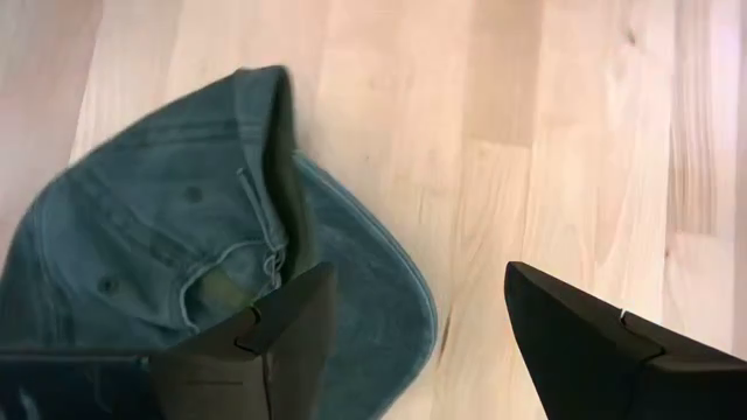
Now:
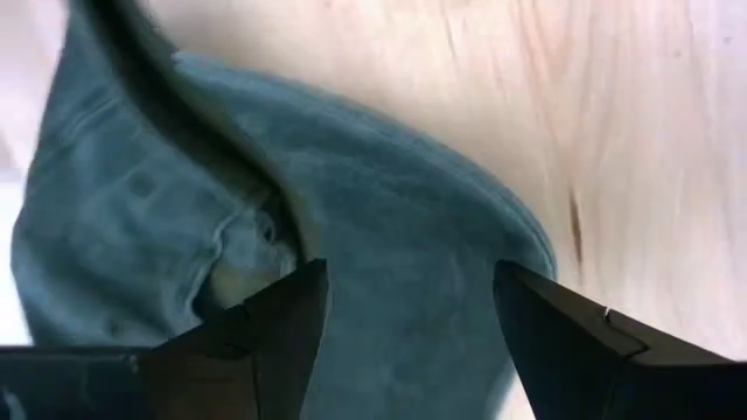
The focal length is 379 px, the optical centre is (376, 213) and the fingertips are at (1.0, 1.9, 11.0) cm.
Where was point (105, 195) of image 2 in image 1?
[156, 188]
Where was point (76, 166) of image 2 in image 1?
[149, 156]
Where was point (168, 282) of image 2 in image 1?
[168, 268]
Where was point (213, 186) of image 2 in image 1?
[244, 216]
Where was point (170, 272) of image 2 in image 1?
[172, 261]
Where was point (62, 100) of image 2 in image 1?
[170, 114]
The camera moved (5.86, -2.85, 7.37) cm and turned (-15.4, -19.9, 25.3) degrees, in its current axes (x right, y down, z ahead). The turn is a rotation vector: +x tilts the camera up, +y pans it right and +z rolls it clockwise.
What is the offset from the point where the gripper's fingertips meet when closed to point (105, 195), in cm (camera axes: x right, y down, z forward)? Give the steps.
In image 1: (156, 188)
Lens distortion: small
Without the rotation = (156, 188) rotated by (15.4, 19.9, -25.3) degrees = (290, 155)
Disparity in x = 290 − 105 = 185 px
Pixels from centre = 290 − 376 = -86 px
Depth = (focal length × move right − pixels from centre × move ahead) ÷ disparity = (379 × 5.86 − (-86) × 7.37) ÷ 185 = (2220.94 − (-633.82)) ÷ 185 = 2854.76 ÷ 185 = 15.4 cm
Right of the camera ≈ -11.2 cm
Down from the camera ≈ -0.8 cm
From the fingertips = (right, down, depth) − fingertips = (-11.2, -0.8, 15.4) − (1.0, 1.9, 11.0) = (-12.2, -2.7, 4.4) cm
Is that point where the fingertips would close? no
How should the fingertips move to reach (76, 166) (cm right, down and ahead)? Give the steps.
In image 1: (149, 156)
Lens distortion: small
Without the rotation = (149, 156) rotated by (15.4, 19.9, -25.3) degrees = (271, 132)
Disparity in x = 271 − 76 = 195 px
Pixels from centre = 271 − 376 = -105 px
Depth = (focal length × move right − pixels from centre × move ahead) ÷ disparity = (379 × 5.86 − (-105) × 7.37) ÷ 195 = (2220.94 − (-773.85)) ÷ 195 = 2994.79 ÷ 195 = 15.4 cm
Right of the camera ≈ -12.4 cm
Down from the camera ≈ -2.0 cm
From the fingertips = (right, down, depth) − fingertips = (-12.4, -2.0, 15.4) − (1.0, 1.9, 11.0) = (-13.4, -3.9, 4.4) cm
Is that point where the fingertips would close? no
